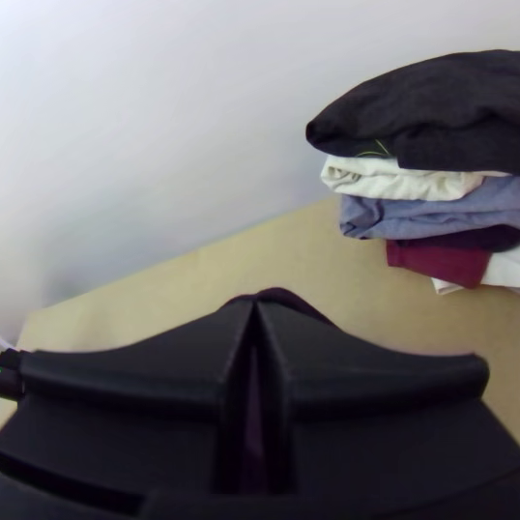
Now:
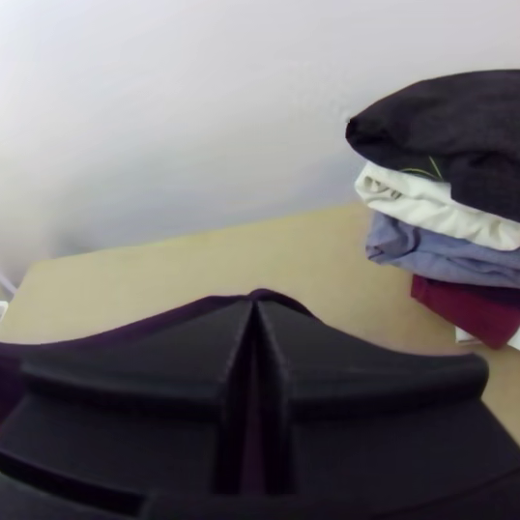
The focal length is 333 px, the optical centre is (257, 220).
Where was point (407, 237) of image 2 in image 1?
[372, 210]
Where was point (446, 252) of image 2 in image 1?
[407, 214]
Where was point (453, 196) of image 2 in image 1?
[400, 165]
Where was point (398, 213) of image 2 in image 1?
[361, 191]
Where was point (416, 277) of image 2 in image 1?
[388, 244]
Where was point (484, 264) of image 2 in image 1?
[440, 215]
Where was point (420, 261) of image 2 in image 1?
[388, 227]
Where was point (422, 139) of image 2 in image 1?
[369, 127]
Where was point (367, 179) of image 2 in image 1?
[330, 169]
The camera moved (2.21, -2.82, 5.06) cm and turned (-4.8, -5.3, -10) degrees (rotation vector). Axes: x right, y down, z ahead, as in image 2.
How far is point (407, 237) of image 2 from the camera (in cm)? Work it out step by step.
Same point in image 1: (372, 210)
Lens distortion: too large to triangulate
Estimated depth ~ 25.8 cm
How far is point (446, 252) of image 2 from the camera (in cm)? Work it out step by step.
Same point in image 1: (407, 214)
Lens distortion: too large to triangulate
Estimated depth ~ 23.1 cm
